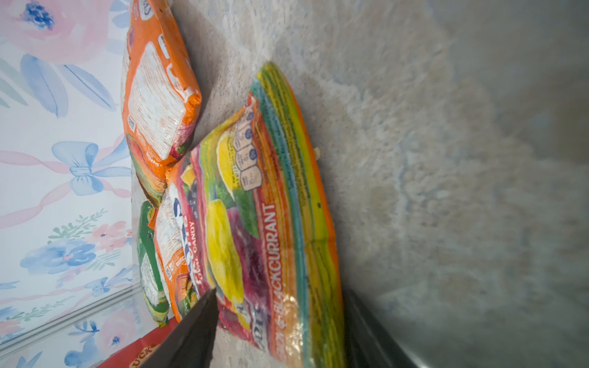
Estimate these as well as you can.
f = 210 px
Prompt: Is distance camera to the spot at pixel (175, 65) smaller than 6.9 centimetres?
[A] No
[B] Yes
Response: A

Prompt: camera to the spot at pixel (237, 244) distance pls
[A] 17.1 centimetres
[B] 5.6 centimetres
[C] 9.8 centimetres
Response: C

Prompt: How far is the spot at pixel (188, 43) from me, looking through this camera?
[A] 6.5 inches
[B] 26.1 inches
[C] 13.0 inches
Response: A

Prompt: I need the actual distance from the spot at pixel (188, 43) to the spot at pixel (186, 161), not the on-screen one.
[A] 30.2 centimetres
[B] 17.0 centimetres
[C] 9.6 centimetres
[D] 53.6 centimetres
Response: C

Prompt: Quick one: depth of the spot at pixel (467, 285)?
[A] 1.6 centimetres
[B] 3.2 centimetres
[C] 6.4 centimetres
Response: C

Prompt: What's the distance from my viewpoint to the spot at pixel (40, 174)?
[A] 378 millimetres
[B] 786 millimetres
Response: A

